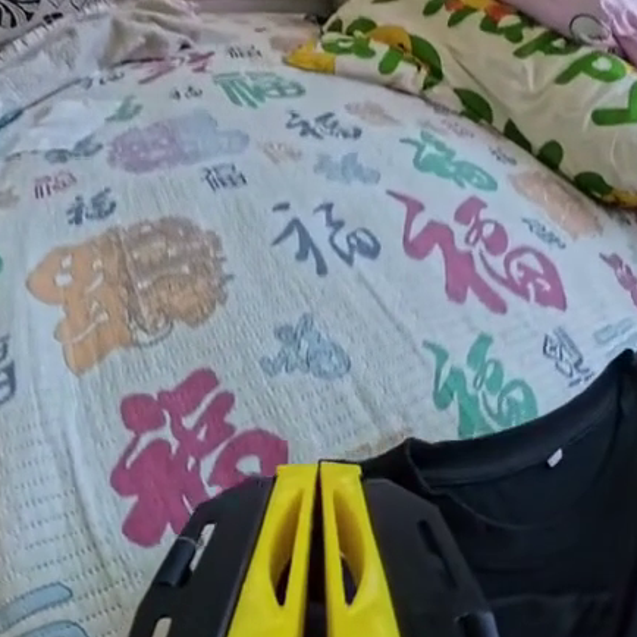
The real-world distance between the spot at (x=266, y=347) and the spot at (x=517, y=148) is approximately 659 millimeters.
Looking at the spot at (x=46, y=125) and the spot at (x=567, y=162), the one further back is the spot at (x=567, y=162).
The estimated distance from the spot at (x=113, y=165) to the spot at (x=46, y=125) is 223 millimeters.
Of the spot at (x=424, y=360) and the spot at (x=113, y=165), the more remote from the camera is the spot at (x=113, y=165).
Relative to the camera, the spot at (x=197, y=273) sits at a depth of 355 millimeters.
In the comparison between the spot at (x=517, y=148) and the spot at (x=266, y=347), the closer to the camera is the spot at (x=266, y=347).
